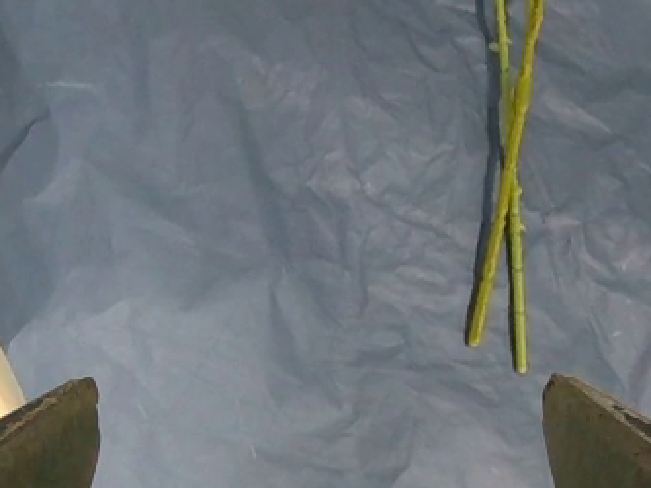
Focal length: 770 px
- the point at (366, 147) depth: 37.7 centimeters
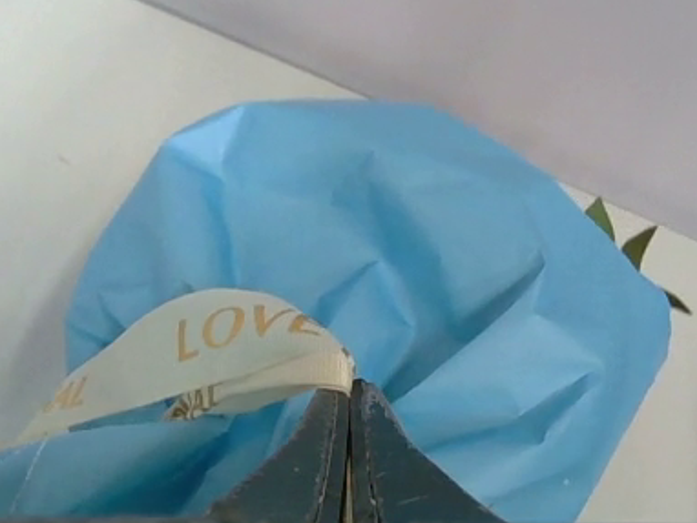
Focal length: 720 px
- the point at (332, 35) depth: 58.1 centimeters
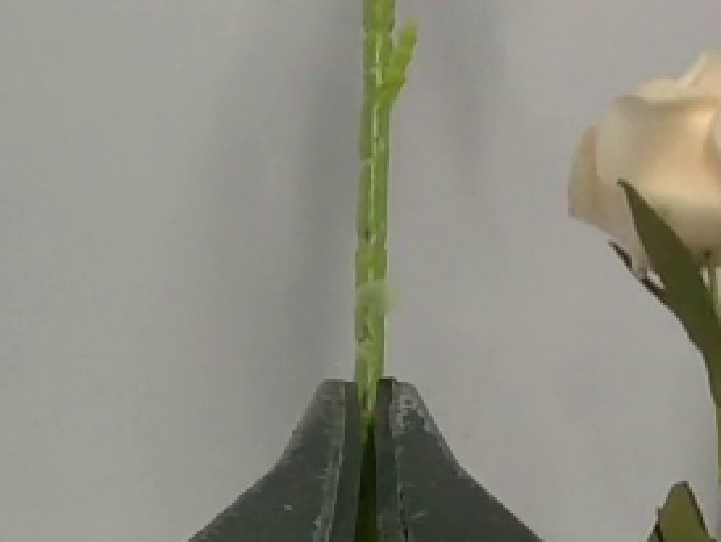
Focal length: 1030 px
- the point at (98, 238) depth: 50.6 centimeters
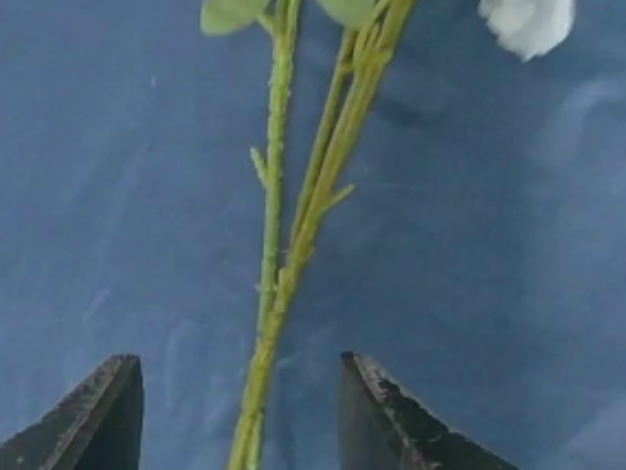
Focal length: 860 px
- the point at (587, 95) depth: 26.6 centimeters
